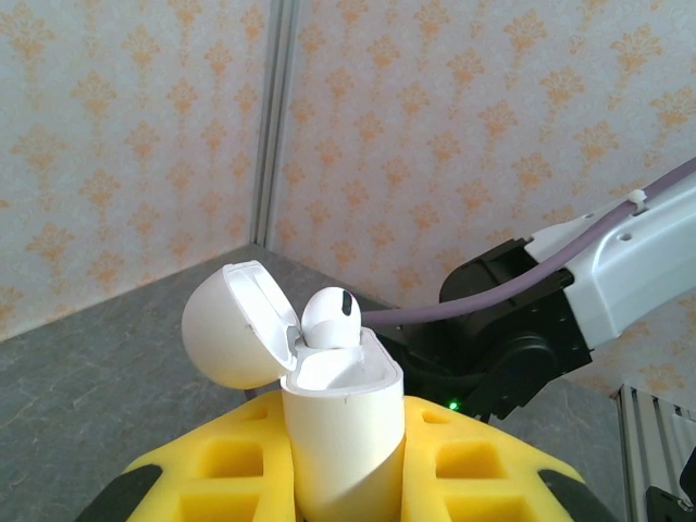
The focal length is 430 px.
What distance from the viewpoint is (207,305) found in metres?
0.068

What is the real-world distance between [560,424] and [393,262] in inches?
15.07

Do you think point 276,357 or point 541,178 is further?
point 541,178

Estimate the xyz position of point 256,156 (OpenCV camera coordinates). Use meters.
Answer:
(-0.173, -0.212, 0.854)

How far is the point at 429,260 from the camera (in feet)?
2.550

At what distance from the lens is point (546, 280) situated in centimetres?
22.8

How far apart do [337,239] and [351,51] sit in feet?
1.125

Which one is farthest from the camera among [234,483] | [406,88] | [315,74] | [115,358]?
[315,74]

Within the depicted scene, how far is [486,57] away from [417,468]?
696 mm

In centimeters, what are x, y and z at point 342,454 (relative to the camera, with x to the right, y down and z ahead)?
(0.0, 3.0, 6.6)

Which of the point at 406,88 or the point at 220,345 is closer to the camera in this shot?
the point at 220,345

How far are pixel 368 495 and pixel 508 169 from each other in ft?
2.222

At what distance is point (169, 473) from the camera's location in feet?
0.199

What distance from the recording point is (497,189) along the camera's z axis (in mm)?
685

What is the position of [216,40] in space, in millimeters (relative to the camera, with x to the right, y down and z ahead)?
(-200, -351, 675)

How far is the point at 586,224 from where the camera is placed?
0.818 feet

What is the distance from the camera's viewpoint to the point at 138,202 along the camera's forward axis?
655mm

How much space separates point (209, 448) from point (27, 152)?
1.894 feet

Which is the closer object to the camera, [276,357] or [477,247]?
[276,357]

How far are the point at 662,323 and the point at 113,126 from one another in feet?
2.727

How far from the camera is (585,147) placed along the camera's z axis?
2.002ft

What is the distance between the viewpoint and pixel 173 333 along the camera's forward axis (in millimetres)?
589

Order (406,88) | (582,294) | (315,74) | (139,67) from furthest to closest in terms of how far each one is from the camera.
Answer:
(315,74)
(406,88)
(139,67)
(582,294)
